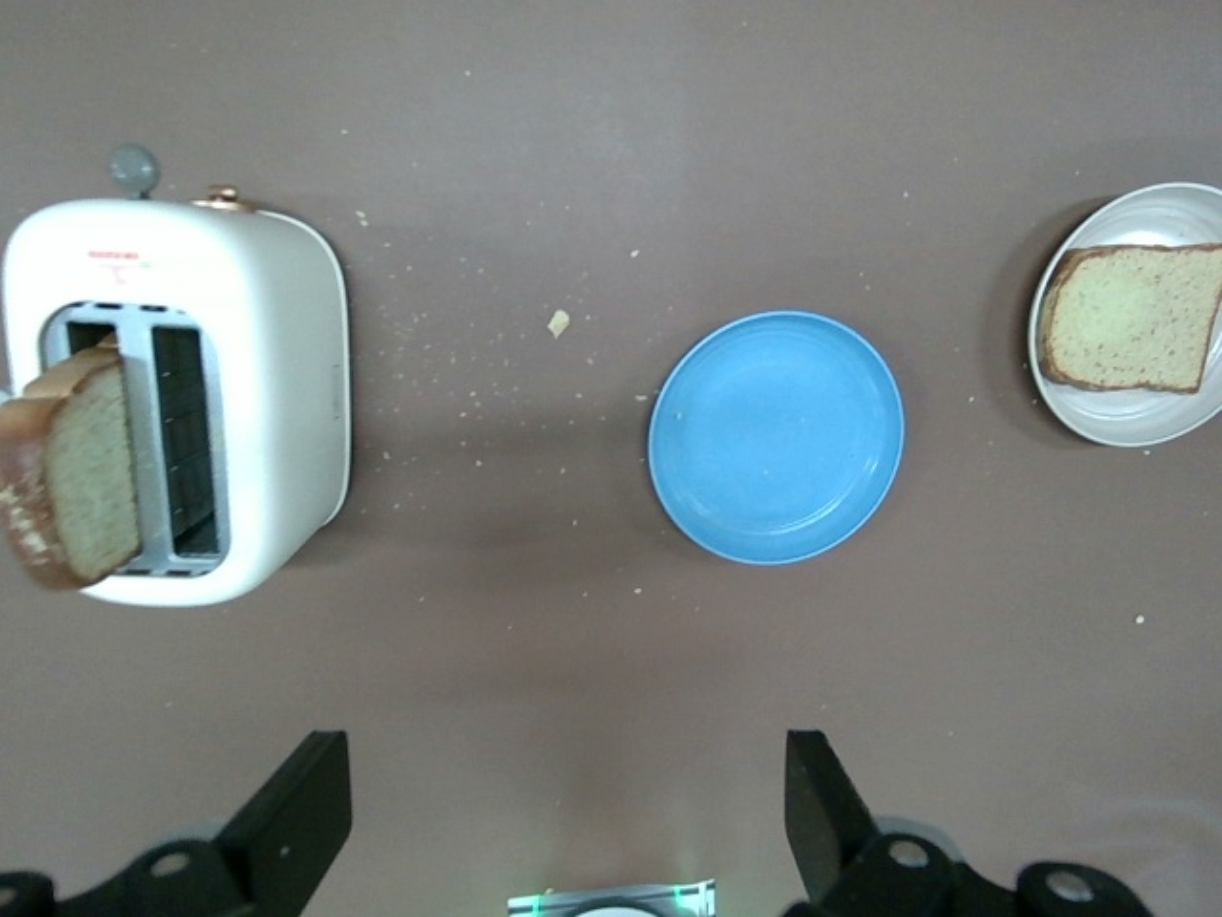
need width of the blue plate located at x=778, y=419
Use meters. 0.196
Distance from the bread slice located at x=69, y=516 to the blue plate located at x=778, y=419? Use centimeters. 45.2
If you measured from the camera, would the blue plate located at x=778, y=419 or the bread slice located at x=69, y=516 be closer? bread slice
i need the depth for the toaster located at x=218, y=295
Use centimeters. 37.7
